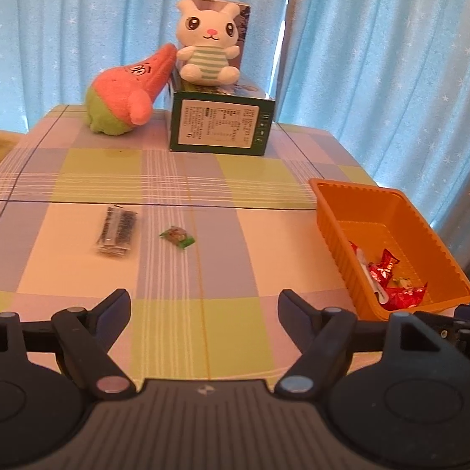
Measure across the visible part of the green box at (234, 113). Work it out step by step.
Actual size ≈ 21.1 cm
Endpoints: (167, 110), (273, 116)
Size in pixels = √((273 − 167)² + (116 − 110)²) = 106 px
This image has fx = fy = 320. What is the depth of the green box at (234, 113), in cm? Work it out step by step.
Distance = focal length × actual size ÷ size in pixels = 320 × 21.1 ÷ 106 = 63.7 cm
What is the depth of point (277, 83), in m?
0.803
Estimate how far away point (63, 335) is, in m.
0.078
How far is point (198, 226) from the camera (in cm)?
45.6
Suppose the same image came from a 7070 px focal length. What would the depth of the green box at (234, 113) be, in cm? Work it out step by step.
Distance = focal length × actual size ÷ size in pixels = 7070 × 21.1 ÷ 106 = 1407.3 cm
